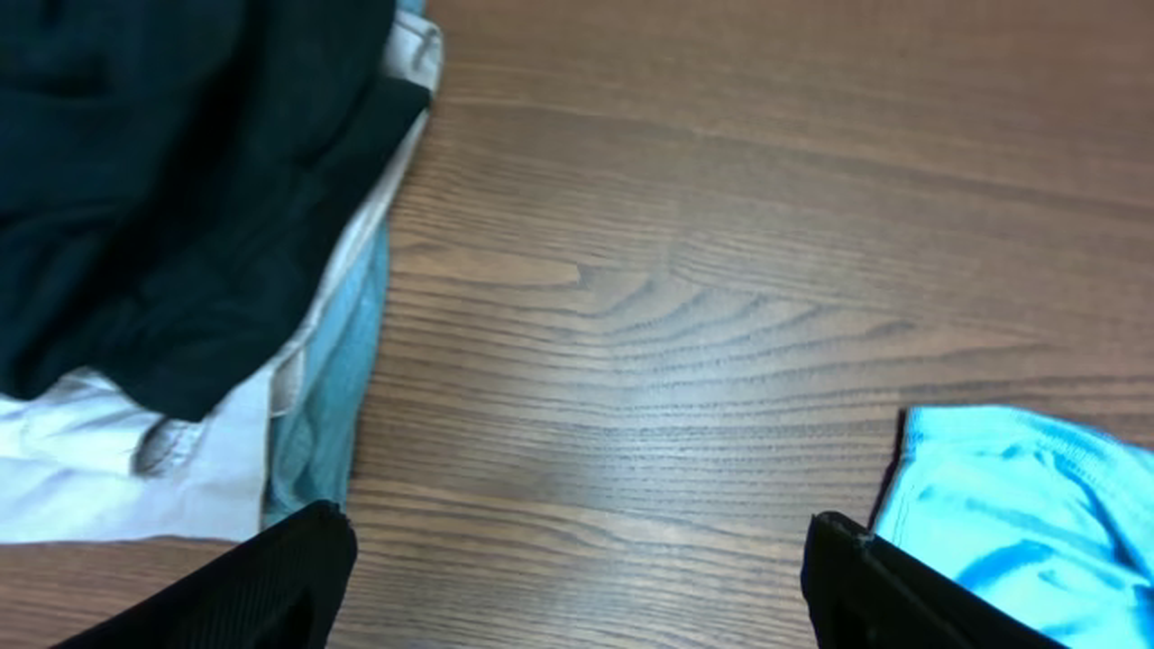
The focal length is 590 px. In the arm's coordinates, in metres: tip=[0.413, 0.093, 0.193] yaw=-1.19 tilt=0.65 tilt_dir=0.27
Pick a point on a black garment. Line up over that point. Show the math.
Black garment: at (154, 287)
Going straight down, the gripper lands at: (540, 470)
Offset right in the image ~ -0.137 m
Offset up in the image ~ 0.064 m
Image right, in the arm's axes = (cos(yaw), sin(yaw)) = (cos(-1.19), sin(-1.19)) = (0.372, -0.928)
Image up, in the arm's axes = (-sin(yaw), cos(yaw)) = (0.928, 0.372)
Move = offset right * image right + offset up * image up = -0.137 * (0.372, -0.928) + 0.064 * (0.928, 0.372) = (0.008, 0.151) m
Goal = tip + move = (0.413, 0.093) + (0.008, 0.151) = (0.421, 0.244) m
Distance to move = sqrt(0.008**2 + 0.151**2) = 0.151 m
Lined up before the move (within 0.02 m)? 0.151 >= 0.02, so no
